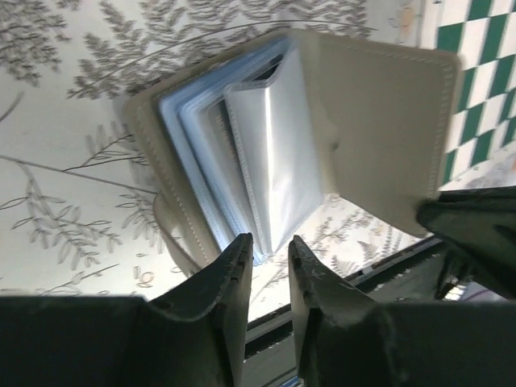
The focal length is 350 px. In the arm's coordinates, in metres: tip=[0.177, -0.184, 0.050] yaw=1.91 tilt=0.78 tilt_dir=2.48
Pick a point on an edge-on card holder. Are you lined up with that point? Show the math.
Edge-on card holder: pixel (380, 85)
Spot straight below the gripper: (246, 224)
Offset right in the picture ≈ 0.045 m
Offset up in the picture ≈ 0.062 m
Picture right, in the arm's axes = (cos(yaw), sin(yaw)) = (cos(1.91), sin(1.91)) = (-0.333, 0.943)
Picture up, in the arm's axes = (-sin(yaw), cos(yaw)) = (-0.943, -0.333)
Move = offset right × picture right + offset up × picture up = 0.045 × (-0.333, 0.943) + 0.062 × (-0.943, -0.333) = (-0.073, 0.022) m
Goal = tip + move = (0.177, -0.184) + (-0.073, 0.022) = (0.104, -0.162) m
Length of the move = √((-0.073)² + 0.022²) = 0.076 m
Lined up (within 0.02 m)? 0.076 ≥ 0.02, so no
